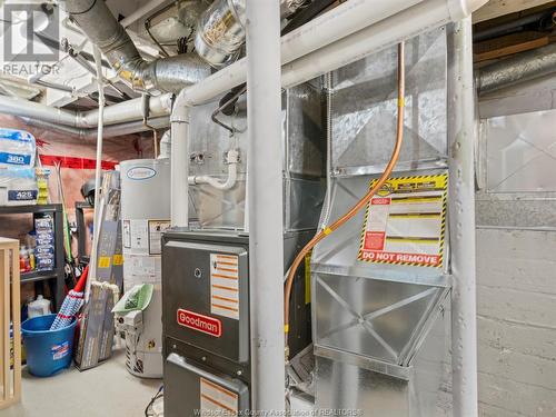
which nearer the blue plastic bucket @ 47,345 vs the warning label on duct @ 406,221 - The warning label on duct.
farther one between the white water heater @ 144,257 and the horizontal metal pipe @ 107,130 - The horizontal metal pipe.
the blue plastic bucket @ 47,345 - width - 0.36 m.
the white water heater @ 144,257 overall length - 1.34 m.
